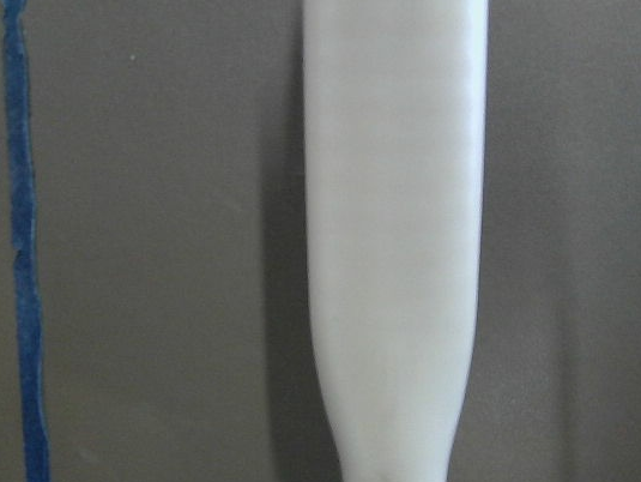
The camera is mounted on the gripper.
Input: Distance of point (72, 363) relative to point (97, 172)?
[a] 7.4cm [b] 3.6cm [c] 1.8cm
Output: a
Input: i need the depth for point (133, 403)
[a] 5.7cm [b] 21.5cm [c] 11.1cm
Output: b
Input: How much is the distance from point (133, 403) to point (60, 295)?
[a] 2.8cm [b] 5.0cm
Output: b
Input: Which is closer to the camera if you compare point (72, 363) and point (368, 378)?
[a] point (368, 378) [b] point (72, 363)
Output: a
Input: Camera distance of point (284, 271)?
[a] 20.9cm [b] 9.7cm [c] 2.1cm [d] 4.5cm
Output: a
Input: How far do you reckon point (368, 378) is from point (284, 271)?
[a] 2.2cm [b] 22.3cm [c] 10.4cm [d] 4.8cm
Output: c
